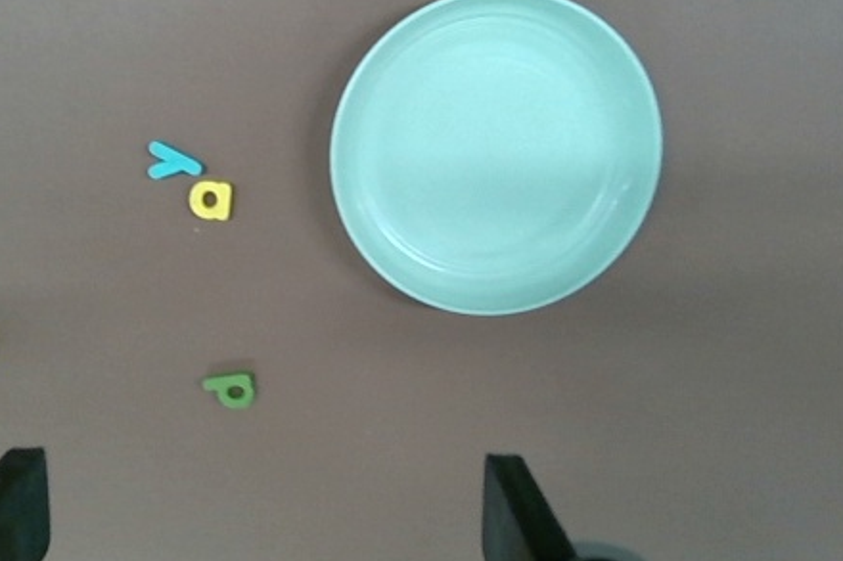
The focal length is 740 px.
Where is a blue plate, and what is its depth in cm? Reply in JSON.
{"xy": [497, 148], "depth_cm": 46.4}
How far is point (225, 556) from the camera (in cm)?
53.6
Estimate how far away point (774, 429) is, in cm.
51.0
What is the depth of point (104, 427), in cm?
51.4
